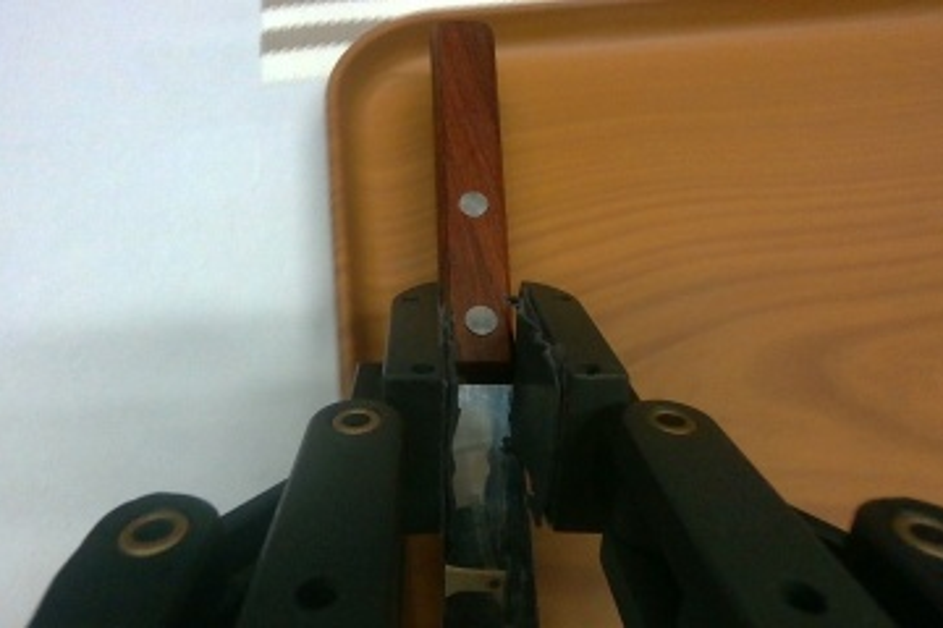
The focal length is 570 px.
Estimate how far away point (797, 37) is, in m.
0.175
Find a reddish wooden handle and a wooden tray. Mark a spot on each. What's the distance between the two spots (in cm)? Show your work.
Reddish wooden handle: pixel (475, 283), depth: about 9.9 cm
Wooden tray: pixel (745, 137), depth: about 15.7 cm
Gap in the image plane: about 9.1 cm
Depth gap = 15.7 - 9.9 = 5.8 cm
Straight-line distance = sqrt(gap in the image plane^2 + depth gap^2) = sqrt(9.1^2 + 5.8^2) = 10.8 cm
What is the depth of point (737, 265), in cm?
13.8
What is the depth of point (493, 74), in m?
0.127
